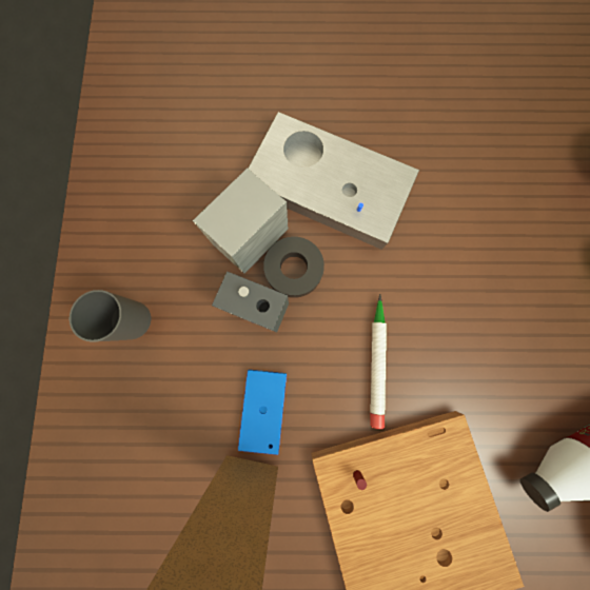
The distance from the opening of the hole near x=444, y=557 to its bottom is 0.8 centimetres.
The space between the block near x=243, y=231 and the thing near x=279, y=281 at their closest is 0.6 centimetres.
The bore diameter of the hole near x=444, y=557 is 1.6 centimetres.
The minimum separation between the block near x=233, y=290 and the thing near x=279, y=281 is 0.7 centimetres.
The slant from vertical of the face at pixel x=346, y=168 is 90 deg.
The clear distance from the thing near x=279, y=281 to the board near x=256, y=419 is 8.8 centimetres.
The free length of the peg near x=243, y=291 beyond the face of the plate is 0.7 centimetres.
